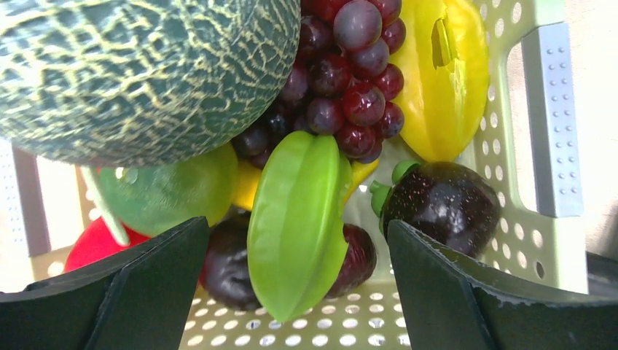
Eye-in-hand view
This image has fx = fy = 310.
On which side of the gripper does the green basket at 510,219 appear in the picture, right or left?
Answer:
right
To end up at the fake fruits, does the melon have to move farther from the camera or closer to it?
Answer:
farther
From the gripper, is the grapes toward the left or right edge of the image?
Answer:
right
which way does the grapes need to move to get to the fake fruits? left or right?
Answer:
right
For the fake fruits to end up at the melon, does it shift right or left?
Answer:
left
Using the green basket at 510,219 as the origin, is the melon up or down along the image's vertical axis?
Answer:
up
